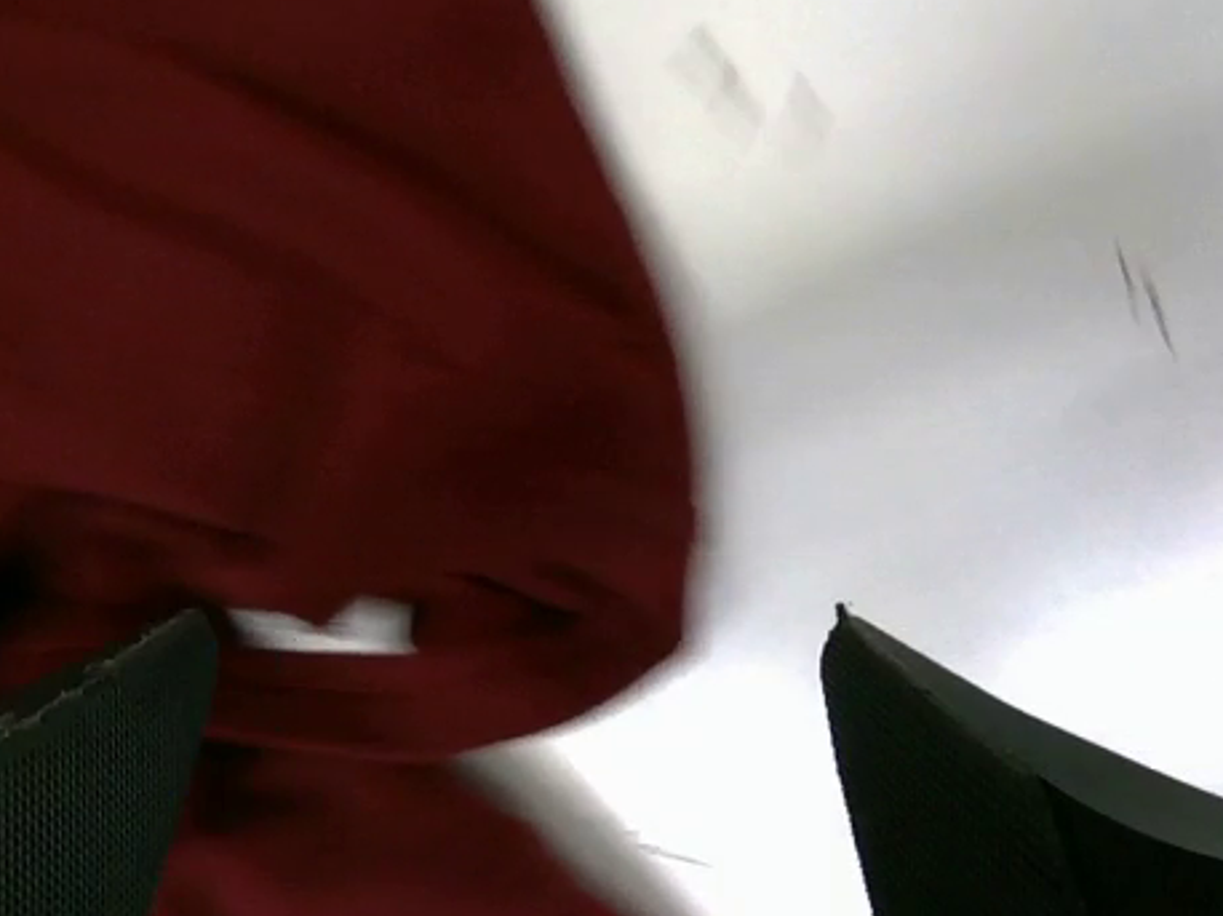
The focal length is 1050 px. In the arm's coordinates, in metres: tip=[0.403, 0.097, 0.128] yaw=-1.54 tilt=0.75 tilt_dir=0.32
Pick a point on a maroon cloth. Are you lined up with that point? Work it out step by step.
Maroon cloth: pixel (153, 247)
Where the gripper would land if it went straight down: (640, 526)
Offset right in the picture ≈ -0.115 m
Offset up in the picture ≈ 0.064 m
Picture right, in the arm's axes = (cos(yaw), sin(yaw)) = (cos(-1.54), sin(-1.54)) = (0.031, -1.000)
Picture up, in the arm's axes = (-sin(yaw), cos(yaw)) = (1.000, 0.031)
Move = offset right × picture right + offset up × picture up = -0.115 × (0.031, -1.000) + 0.064 × (1.000, 0.031) = (0.060, 0.117) m
New position = tip + move = (0.403, 0.097) + (0.060, 0.117) = (0.463, 0.214) m
Distance to move = √(0.060² + 0.117²) = 0.131 m
Lined up (within 0.02 m)? 0.131 ≥ 0.02, so no
